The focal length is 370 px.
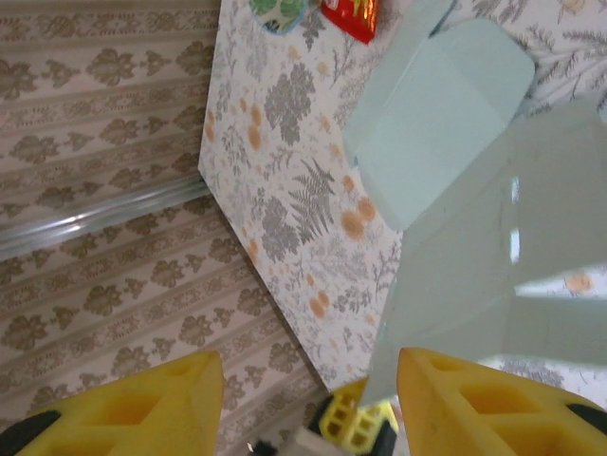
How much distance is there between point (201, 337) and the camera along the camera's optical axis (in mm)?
774

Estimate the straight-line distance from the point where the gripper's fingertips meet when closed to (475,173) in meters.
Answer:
0.244

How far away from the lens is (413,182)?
350 millimetres

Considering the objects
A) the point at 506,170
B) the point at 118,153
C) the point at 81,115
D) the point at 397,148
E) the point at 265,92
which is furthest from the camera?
the point at 118,153

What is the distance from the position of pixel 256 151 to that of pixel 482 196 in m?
0.430

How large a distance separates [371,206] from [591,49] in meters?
0.251

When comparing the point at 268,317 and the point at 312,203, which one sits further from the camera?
the point at 268,317

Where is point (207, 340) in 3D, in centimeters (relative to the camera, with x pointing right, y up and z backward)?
(-20.8, -23.6, -77.5)

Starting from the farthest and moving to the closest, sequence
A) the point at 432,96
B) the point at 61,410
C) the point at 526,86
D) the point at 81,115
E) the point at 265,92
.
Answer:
1. the point at 81,115
2. the point at 265,92
3. the point at 432,96
4. the point at 526,86
5. the point at 61,410

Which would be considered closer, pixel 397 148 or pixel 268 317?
pixel 397 148

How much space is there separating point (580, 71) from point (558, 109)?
25 millimetres

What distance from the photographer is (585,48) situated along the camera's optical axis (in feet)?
0.757

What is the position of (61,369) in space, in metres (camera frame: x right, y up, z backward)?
(-0.447, -0.257, -0.668)

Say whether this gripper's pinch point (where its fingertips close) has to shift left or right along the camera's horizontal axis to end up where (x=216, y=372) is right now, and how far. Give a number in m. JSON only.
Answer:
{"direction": "left", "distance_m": 0.023}

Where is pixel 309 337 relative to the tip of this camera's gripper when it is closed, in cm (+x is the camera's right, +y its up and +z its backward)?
(0.5, -17.3, -61.2)

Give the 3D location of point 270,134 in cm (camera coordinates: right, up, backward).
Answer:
(-5.4, 14.2, -56.4)

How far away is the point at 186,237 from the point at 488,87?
73.5cm

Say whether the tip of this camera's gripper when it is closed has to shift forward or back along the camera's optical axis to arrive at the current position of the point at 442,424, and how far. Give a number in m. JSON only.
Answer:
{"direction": "back", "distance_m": 0.027}

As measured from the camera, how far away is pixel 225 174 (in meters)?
0.756

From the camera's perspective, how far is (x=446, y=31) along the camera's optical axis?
0.297 meters

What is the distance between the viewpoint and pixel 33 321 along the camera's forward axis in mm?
690

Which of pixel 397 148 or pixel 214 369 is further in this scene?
pixel 397 148

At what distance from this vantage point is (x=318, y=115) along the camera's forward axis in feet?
1.509

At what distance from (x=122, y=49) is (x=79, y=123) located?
153 millimetres

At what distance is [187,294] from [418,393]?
79.0 cm

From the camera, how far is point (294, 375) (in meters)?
0.797

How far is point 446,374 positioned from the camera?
75mm
